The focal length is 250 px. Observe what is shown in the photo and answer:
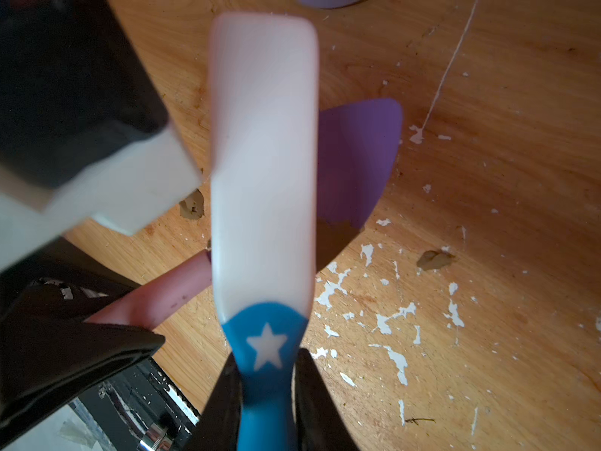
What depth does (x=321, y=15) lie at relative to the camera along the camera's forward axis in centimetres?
26.5

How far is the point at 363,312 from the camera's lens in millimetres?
241

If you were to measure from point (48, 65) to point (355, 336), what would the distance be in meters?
0.254

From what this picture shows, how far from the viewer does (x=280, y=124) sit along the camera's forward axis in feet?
0.216

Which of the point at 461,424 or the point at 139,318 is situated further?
the point at 461,424

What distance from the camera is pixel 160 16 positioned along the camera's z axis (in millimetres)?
316

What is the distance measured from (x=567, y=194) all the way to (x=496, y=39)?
12.9cm

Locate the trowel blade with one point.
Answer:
[357, 164]

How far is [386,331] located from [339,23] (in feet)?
0.928

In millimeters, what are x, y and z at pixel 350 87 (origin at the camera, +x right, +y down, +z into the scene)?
(47, -127, 255)

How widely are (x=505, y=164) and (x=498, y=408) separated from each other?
17.7cm

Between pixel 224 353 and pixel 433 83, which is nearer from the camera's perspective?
pixel 433 83

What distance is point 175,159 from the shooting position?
2.30 inches

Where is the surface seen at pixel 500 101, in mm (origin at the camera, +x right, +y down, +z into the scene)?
(161, -95, 227)

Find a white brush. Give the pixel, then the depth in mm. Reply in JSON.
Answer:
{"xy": [265, 156], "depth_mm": 66}

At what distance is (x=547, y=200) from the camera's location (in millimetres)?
217

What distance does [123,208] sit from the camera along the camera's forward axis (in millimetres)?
57

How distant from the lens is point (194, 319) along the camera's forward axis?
280 mm

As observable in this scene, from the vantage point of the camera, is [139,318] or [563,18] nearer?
[139,318]
